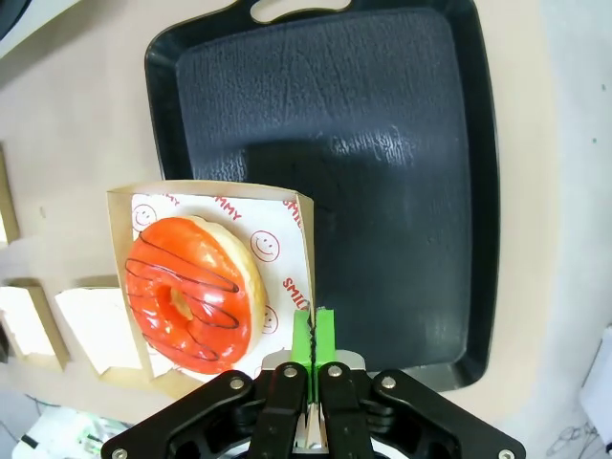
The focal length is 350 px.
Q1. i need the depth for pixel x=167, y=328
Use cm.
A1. Looks like 15.8 cm.

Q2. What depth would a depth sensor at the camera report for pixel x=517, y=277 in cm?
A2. About 30.6 cm from the camera.

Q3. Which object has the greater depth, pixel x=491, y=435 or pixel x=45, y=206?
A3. The more distant is pixel x=45, y=206.

